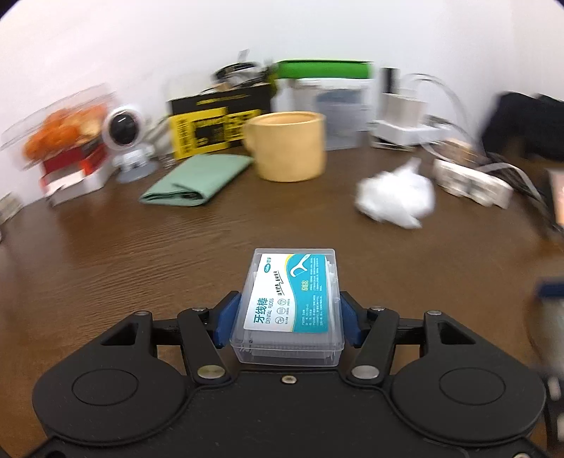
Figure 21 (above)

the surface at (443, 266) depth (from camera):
189 mm
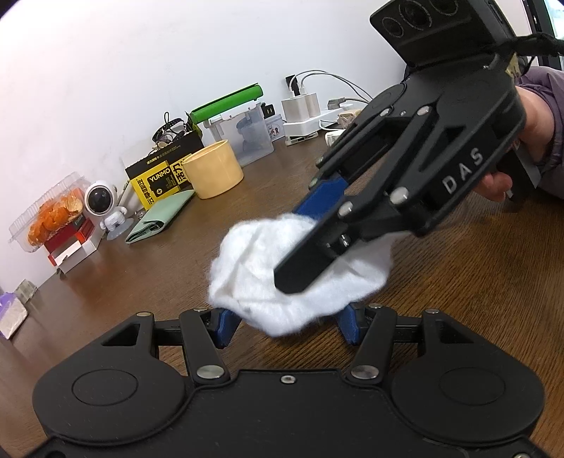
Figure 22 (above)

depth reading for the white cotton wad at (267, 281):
126 mm
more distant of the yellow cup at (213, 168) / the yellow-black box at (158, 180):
the yellow-black box
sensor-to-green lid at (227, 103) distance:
484 mm
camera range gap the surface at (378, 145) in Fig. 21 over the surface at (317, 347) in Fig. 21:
342 mm
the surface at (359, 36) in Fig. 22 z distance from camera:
760 mm
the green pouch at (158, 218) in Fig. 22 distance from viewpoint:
399 mm
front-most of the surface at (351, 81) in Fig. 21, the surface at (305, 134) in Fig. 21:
the surface at (305, 134) in Fig. 21
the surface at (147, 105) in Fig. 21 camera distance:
439 mm
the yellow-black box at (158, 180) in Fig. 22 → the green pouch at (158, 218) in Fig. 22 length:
200 mm
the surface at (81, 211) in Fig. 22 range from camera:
451 mm
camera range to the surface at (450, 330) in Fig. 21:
79 mm
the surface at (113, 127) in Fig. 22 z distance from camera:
520 mm
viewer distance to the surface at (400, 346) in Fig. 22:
124 mm
